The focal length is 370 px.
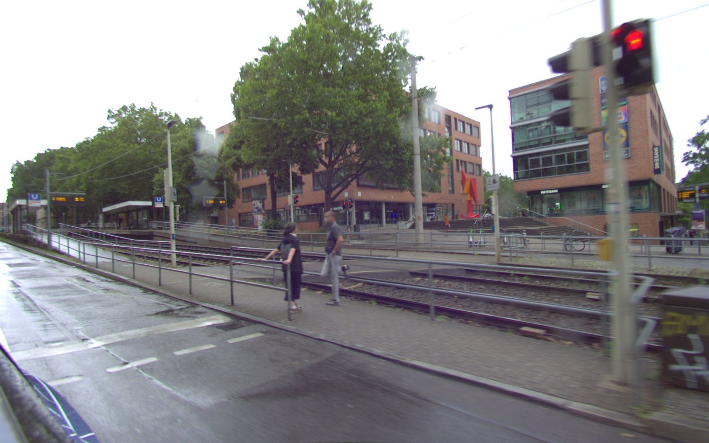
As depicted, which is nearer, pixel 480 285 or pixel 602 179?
pixel 480 285

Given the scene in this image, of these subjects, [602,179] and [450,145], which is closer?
[450,145]

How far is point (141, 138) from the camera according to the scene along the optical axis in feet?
187

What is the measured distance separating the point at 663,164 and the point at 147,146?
59875 mm

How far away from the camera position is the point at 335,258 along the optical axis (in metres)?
6.75

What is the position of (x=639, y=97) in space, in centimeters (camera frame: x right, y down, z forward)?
(259, -106, 328)

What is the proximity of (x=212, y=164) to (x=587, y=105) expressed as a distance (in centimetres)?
4442

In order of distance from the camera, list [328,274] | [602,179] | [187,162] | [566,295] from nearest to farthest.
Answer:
[328,274] < [566,295] < [602,179] < [187,162]

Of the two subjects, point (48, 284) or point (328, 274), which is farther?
point (48, 284)

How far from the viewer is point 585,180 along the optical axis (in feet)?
120

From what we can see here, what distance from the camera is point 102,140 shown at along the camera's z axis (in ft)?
176

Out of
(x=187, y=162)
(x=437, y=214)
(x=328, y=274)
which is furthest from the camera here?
(x=437, y=214)

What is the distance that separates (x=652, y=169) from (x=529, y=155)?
1061 centimetres

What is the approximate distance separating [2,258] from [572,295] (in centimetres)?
2861

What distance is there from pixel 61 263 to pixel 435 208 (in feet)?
146

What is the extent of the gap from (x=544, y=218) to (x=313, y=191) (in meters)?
26.6

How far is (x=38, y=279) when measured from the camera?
11.6 metres

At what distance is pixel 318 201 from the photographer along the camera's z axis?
44.5 meters

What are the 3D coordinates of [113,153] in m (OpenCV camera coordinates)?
(-30.32, -8.35, 47.42)

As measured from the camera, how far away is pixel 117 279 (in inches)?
426

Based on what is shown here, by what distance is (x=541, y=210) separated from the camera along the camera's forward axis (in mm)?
41446

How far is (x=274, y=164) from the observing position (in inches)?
1087

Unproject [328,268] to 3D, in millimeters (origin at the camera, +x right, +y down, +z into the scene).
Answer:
(-386, 890, 7034)
